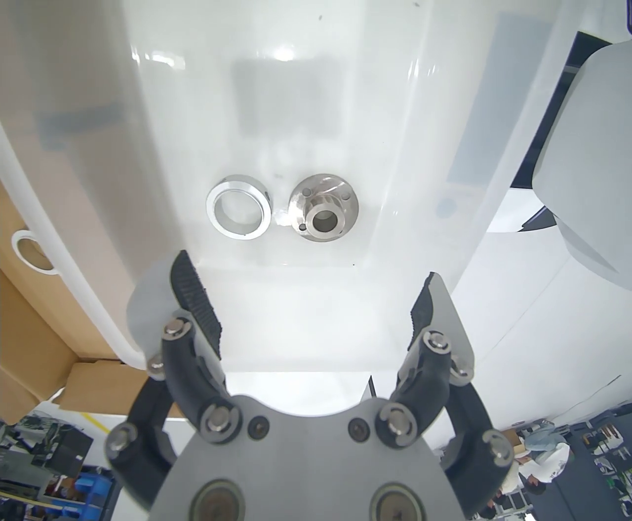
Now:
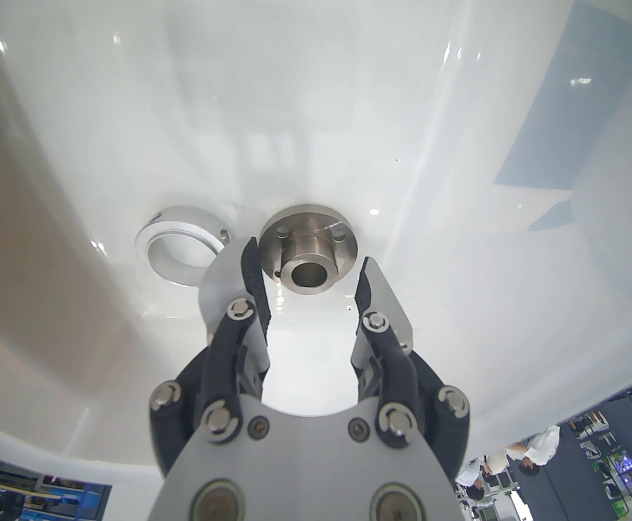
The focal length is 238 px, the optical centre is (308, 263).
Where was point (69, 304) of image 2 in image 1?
[156, 241]
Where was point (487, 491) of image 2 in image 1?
[499, 513]
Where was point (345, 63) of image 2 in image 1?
[347, 83]
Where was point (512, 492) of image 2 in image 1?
[527, 515]
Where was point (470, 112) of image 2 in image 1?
[426, 111]
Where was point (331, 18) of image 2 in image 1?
[338, 58]
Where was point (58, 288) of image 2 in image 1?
[151, 227]
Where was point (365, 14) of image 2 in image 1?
[358, 55]
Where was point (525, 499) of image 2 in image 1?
[538, 519]
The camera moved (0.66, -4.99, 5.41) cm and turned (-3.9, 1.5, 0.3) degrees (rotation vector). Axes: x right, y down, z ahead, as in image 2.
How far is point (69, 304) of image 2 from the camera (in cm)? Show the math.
Match in image 1: (156, 241)
Lens distortion: too large to triangulate
Depth by eye ≈ 11.8 cm
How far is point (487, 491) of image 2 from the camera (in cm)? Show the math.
Match in image 1: (499, 513)
Lens distortion: too large to triangulate
Depth by eye ≈ 277.4 cm
